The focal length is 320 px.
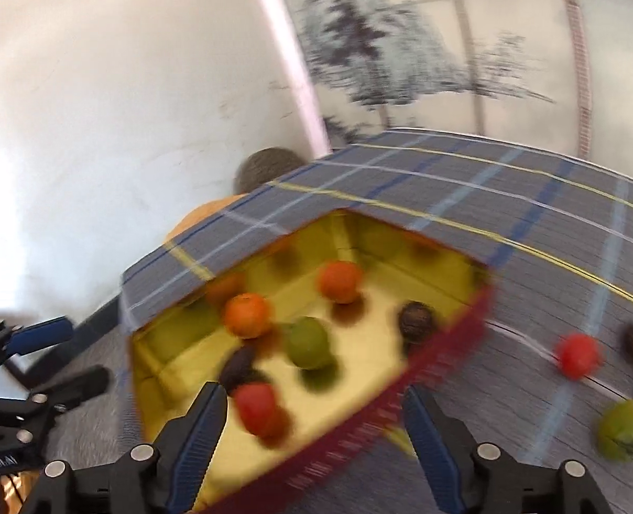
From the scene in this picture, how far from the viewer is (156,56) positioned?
1.24 meters

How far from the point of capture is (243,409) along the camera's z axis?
0.578 ft

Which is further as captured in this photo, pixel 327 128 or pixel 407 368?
pixel 327 128

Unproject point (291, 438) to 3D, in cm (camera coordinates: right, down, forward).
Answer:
(-1.6, 11.3, 17.9)

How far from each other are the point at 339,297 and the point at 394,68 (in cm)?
132.0

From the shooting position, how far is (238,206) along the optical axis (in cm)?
54.7

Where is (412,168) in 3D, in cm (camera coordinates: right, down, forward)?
(15.2, -14.5, 49.1)

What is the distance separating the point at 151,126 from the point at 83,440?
1502 millimetres

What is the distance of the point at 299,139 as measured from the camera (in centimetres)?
187.5

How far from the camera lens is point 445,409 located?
16.8 cm

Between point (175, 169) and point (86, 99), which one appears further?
point (175, 169)

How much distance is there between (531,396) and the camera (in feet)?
0.51

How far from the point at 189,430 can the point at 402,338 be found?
0.544 feet

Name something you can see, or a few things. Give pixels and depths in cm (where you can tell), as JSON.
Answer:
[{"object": "green tomato", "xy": [624, 428]}, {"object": "red tomato", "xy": [259, 409], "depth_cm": 17.5}, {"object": "gold tin tray", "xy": [442, 362], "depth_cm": 17.2}]

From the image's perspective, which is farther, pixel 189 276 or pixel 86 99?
pixel 86 99

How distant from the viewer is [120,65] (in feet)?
3.78

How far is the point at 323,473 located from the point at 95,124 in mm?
1691

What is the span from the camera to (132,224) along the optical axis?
1.48m
